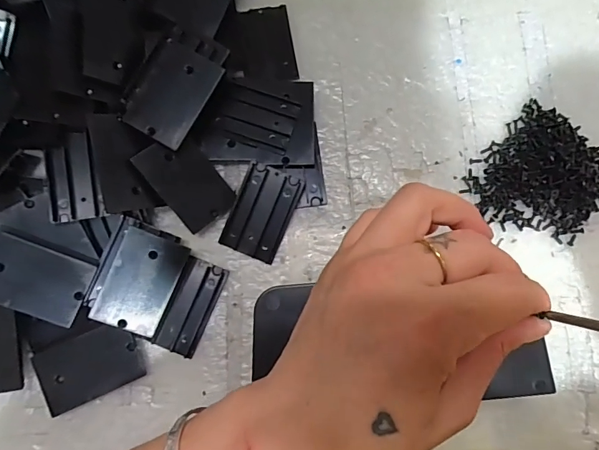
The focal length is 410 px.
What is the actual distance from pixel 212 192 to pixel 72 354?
120 millimetres

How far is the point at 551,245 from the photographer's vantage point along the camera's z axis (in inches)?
9.95

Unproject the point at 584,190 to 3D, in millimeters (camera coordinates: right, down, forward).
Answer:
(182, -22, 251)

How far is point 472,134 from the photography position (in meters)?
0.267

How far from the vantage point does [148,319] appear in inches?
9.66

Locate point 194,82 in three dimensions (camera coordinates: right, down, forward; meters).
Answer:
(-0.060, -0.081, 0.240)

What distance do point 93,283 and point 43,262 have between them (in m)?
0.027

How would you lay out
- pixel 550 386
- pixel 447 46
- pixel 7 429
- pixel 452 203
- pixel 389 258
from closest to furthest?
pixel 389 258 → pixel 452 203 → pixel 550 386 → pixel 7 429 → pixel 447 46

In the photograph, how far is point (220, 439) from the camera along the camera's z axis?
0.157m

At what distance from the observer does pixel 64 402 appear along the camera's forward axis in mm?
242

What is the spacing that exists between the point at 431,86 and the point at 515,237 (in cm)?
11.4

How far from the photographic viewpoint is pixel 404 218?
0.159 metres

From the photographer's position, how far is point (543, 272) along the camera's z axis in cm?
25.2

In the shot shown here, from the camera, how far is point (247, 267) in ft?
0.842

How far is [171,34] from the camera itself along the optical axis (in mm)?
249

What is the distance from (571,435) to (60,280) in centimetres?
30.6

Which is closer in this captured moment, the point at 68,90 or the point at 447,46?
the point at 68,90

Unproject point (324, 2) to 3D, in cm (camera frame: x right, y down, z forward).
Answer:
(1.8, -15.4, 28.5)

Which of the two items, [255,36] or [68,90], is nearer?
[68,90]

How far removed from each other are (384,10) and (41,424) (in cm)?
33.1

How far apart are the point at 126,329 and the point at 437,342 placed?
0.185m

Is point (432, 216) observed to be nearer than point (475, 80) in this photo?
Yes

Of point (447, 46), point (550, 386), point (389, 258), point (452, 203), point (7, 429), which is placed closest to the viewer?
point (389, 258)
